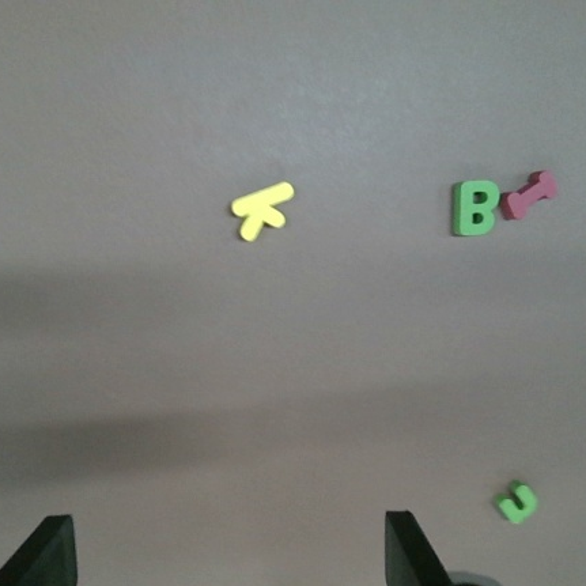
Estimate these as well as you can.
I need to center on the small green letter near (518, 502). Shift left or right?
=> right
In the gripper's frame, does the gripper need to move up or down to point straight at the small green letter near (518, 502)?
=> It's down.
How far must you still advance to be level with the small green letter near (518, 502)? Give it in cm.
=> Looks like 19 cm.
